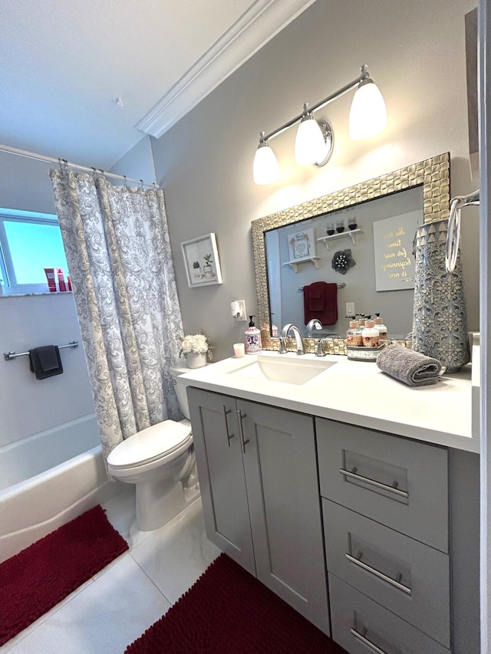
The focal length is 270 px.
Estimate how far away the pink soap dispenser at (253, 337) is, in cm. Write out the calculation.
Edges: (251, 315), (253, 354)
Real span ≈ 21.6 cm
Span in pixels = √((253 - 251)² + (354 - 315)²) = 39 px
Distance from the camera = focal length · real span / span in pixels = 270 · 21.6 / 39 = 149.5 cm
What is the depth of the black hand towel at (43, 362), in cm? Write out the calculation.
Edges: (41, 346), (48, 378)
Real span ≈ 25.8 cm
Span in pixels = √((48 - 41)² + (378 - 346)²) = 33 px
Distance from the camera = focal length · real span / span in pixels = 270 · 25.8 / 33 = 211.1 cm
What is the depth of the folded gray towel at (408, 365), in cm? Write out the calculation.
Edges: (378, 354), (439, 379)
Real span ≈ 19.0 cm
Span in pixels = √((439 - 378)² + (379 - 354)²) = 66 px
Distance from the camera = focal length · real span / span in pixels = 270 · 19.0 / 66 = 77.7 cm
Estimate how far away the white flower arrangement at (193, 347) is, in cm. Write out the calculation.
Edges: (179, 347), (210, 347)
Real span ≈ 20.3 cm
Span in pixels = 210 - 179 = 31 px
Distance from the camera = focal length · real span / span in pixels = 270 · 20.3 / 31 = 176.8 cm
